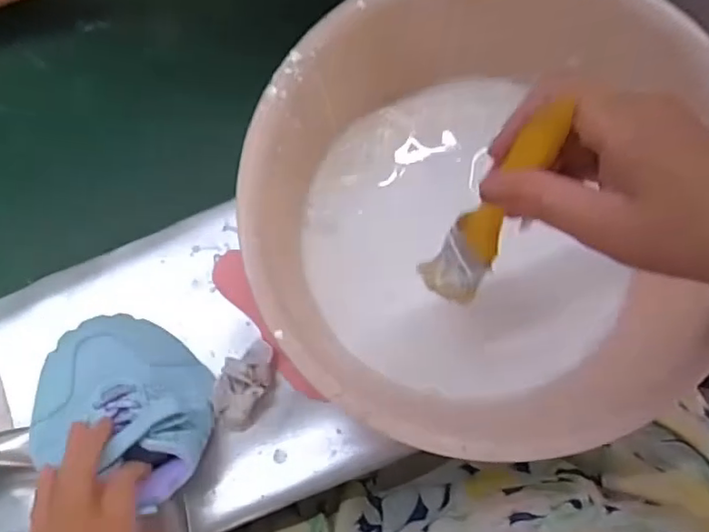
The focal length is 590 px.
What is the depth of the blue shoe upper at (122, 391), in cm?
46.6
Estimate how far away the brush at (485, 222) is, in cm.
33.2
